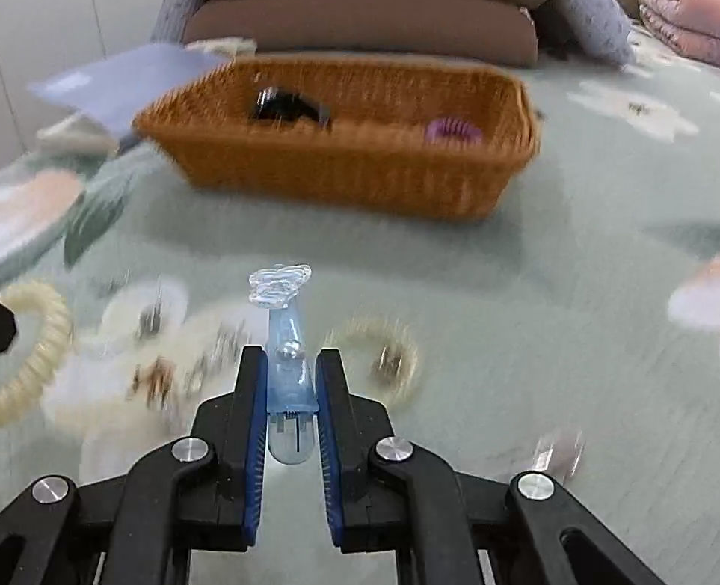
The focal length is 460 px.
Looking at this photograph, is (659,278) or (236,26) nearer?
(659,278)

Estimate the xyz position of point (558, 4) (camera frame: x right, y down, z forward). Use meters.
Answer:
(0.341, -0.444, 0.586)

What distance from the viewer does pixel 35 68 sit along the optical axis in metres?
0.92

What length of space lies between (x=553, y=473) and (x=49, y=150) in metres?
0.56

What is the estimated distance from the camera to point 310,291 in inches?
9.69

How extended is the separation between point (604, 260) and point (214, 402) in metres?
0.25

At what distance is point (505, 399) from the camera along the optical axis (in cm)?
19.4

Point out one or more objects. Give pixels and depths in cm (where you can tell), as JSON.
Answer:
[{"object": "pale blue hair clip", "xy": [285, 336]}, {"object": "basket", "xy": [354, 172], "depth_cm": 27.3}, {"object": "cream spiral hair tie", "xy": [24, 352]}]

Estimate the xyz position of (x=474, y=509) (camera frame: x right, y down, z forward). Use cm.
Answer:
(2.1, 3.8, 7.3)

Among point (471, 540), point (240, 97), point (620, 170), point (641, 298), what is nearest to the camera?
point (471, 540)

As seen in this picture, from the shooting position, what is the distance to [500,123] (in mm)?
337

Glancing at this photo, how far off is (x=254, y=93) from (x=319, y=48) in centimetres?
31.9

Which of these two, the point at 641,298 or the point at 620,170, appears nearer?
the point at 641,298

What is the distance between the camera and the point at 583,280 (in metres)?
0.25

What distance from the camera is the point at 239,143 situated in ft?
0.87

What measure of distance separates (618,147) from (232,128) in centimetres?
36.3

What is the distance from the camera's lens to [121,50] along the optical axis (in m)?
1.21

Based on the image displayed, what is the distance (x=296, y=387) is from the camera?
111 millimetres
